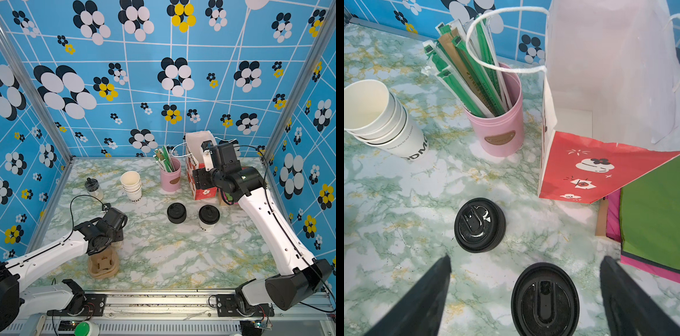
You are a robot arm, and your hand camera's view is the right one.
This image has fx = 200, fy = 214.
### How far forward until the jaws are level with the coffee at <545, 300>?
8.1 centimeters

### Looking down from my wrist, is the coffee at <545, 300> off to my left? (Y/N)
N

